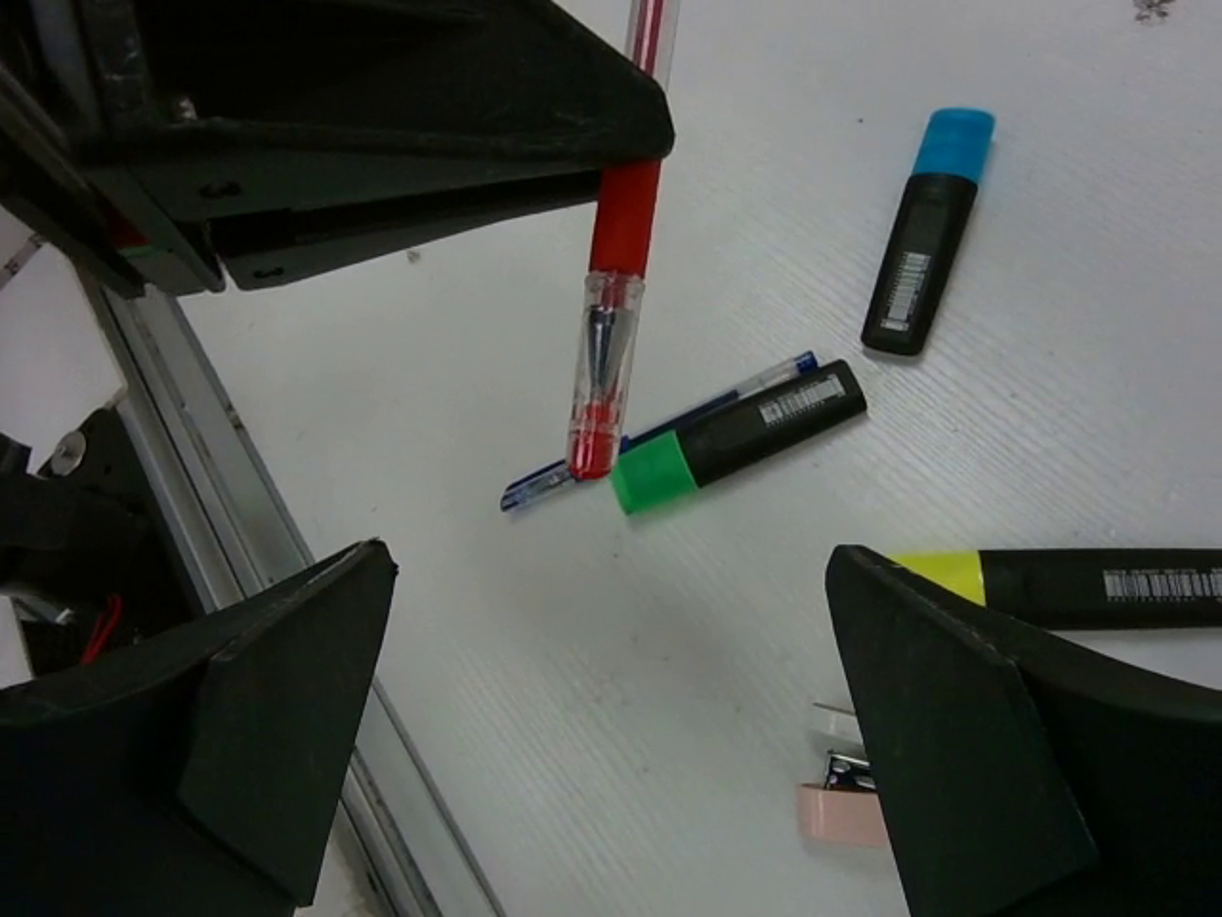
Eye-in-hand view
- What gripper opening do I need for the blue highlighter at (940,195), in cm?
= 2.5
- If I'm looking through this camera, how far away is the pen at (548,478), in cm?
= 33.3
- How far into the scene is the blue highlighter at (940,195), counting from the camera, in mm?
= 295
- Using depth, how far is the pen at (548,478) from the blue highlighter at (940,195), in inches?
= 7.8
